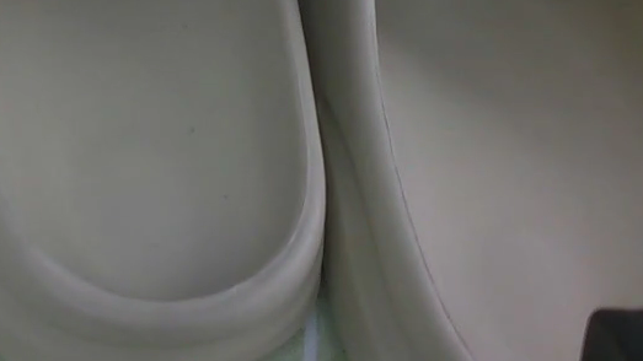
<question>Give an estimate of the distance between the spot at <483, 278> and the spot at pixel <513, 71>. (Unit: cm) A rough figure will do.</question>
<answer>7 centimeters</answer>
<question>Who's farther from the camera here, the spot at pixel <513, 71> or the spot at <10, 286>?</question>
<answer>the spot at pixel <513, 71></answer>
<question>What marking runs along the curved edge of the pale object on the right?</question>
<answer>A thin, dark line follows its curved edge.</answer>
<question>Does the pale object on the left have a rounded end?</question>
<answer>Yes, it does.</answer>
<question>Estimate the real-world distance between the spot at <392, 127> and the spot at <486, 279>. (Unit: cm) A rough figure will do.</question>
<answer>4 centimeters</answer>
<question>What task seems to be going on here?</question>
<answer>The gripper seems to be moving in close to some pale, curved objects, perhaps to handle one of them.</answer>
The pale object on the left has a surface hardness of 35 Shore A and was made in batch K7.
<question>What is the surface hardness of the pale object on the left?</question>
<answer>35 Shore A</answer>
